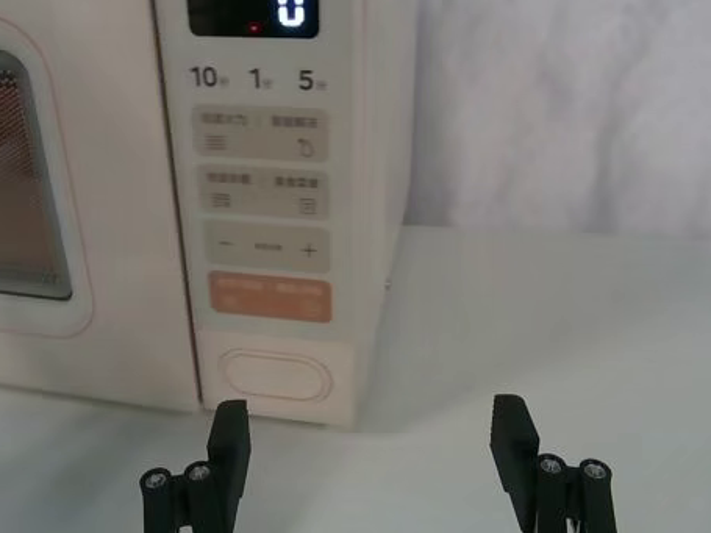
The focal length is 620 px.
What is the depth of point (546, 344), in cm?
40.3
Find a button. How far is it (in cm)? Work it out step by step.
Location: (274, 375)
Edges: (224, 370), (331, 382)
Size in pixels = √((331 − 224)² + (382 − 370)²) = 108 px
True size ≈ 5.4 cm
Distance from the camera = focal length × true size / size in pixels = 620 × 5.4 / 108 = 31.0 cm
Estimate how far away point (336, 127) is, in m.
0.250
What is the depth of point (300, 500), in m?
0.291
